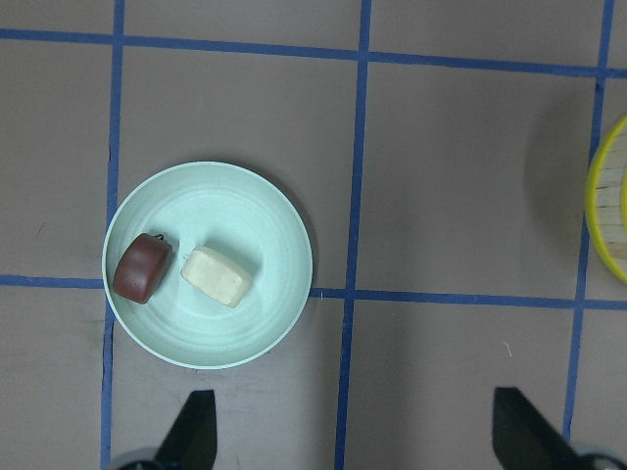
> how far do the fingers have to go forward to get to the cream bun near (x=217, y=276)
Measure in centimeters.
25.8 cm
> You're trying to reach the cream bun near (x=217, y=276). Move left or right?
Left
